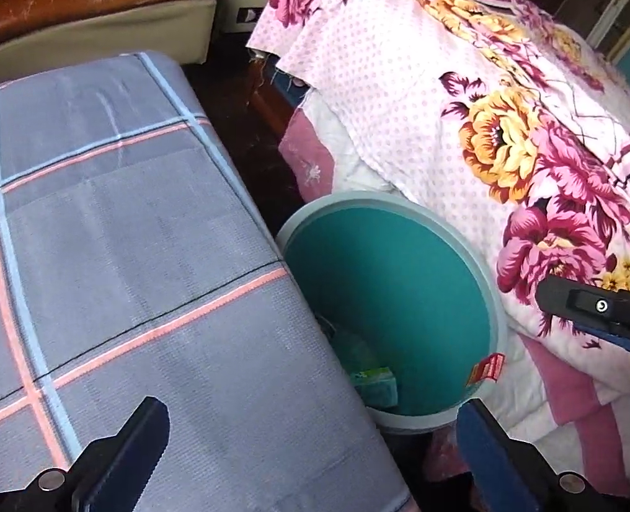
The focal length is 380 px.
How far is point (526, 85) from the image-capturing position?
1.299 feet

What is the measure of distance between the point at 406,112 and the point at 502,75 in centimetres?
13.6

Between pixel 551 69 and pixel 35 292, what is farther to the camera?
pixel 551 69

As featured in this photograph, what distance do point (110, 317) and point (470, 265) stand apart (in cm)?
34.0

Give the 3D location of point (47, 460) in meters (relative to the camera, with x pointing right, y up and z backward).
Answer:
(-0.135, -0.097, -0.135)

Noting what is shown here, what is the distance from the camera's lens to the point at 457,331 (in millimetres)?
401

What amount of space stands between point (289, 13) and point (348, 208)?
0.41 meters

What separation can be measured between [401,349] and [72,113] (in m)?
0.47

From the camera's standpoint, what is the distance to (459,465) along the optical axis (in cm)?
44.1

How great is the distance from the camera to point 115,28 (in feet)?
2.32

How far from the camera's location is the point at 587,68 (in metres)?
0.76

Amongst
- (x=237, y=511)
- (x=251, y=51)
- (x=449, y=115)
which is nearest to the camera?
(x=237, y=511)

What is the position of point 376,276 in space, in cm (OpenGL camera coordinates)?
(7.7, -2.5, -47.0)

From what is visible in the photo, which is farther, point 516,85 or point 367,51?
point 367,51

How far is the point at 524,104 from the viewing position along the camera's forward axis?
36.5cm

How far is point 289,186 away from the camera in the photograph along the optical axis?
982 mm

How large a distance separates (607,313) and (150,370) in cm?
22.7

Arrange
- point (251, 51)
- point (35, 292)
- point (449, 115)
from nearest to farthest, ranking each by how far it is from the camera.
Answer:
point (35, 292) < point (449, 115) < point (251, 51)

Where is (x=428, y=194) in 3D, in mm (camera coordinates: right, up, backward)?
(137, 76, -445)

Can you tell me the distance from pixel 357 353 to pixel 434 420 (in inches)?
10.64

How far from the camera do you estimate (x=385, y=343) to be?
0.52 meters

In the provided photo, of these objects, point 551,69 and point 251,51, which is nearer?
point 551,69

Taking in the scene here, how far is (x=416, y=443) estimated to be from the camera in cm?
52.9
